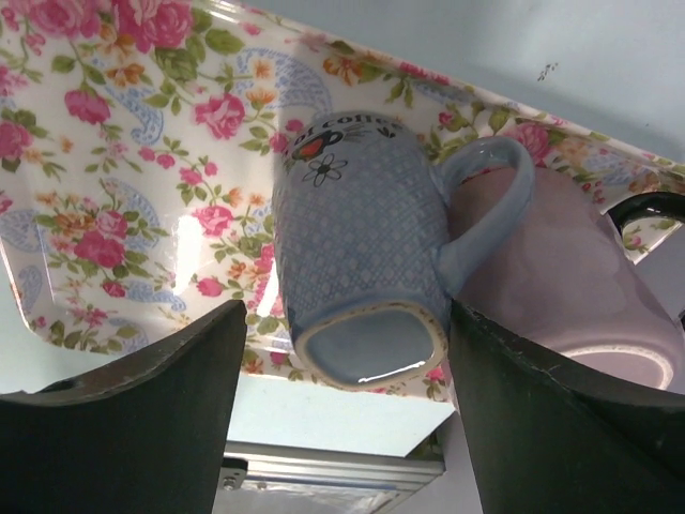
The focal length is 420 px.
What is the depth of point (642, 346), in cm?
13.1
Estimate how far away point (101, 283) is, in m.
0.23
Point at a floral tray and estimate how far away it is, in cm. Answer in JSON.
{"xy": [153, 111], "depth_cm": 16.0}
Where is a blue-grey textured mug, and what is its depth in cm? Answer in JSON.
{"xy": [369, 265], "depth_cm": 11.5}
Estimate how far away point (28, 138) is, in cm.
16.6
